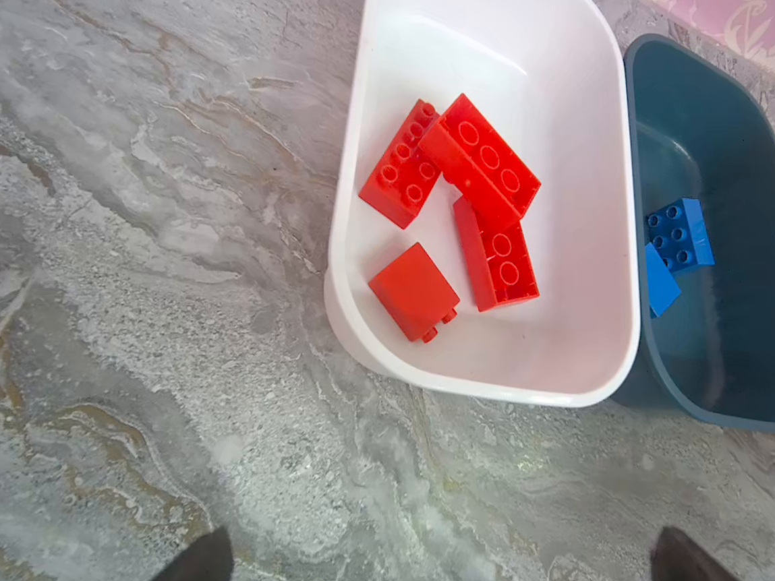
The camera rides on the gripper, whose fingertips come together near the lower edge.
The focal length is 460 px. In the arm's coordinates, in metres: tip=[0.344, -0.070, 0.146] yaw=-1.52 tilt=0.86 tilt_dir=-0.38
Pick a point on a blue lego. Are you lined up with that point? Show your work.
Blue lego: pixel (674, 224)
Where the gripper would land if lowered straight down: (307, 495)
Error right in the picture ≈ 0.247 m
Error up in the picture ≈ 0.166 m
Picture right, in the arm's axes = (cos(yaw), sin(yaw)) = (cos(-1.52), sin(-1.52)) = (0.051, -0.999)
Picture up, in the arm's axes = (-sin(yaw), cos(yaw)) = (0.999, 0.051)
Move = error right × picture right + error up × picture up = 0.247 × (0.051, -0.999) + 0.166 × (0.999, 0.051) = (0.178, -0.238) m
Target = tip + move = (0.344, -0.070) + (0.178, -0.238) = (0.522, -0.308) m
Length of the move = √(0.178² + (-0.238)²) = 0.297 m
Lined up (within 0.02 m)? 0.297 ≥ 0.02, so no
